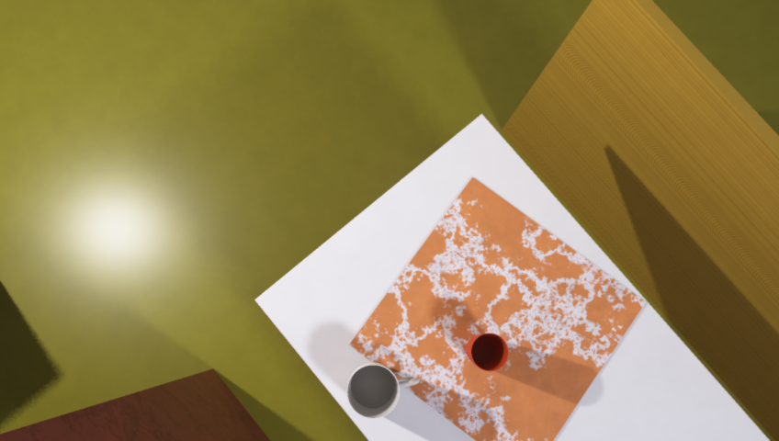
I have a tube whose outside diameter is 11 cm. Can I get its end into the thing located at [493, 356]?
no
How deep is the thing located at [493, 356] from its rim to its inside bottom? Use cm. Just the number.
8
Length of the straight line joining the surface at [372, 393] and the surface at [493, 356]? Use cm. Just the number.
22
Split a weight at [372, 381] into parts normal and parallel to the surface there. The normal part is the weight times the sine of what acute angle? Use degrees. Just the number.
90
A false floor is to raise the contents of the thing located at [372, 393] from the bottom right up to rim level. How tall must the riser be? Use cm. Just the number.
9
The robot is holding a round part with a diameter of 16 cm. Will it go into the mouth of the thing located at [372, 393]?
no
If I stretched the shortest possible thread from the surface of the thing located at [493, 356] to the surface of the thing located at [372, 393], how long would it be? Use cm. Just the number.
9
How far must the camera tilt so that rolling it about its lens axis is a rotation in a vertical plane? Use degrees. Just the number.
81
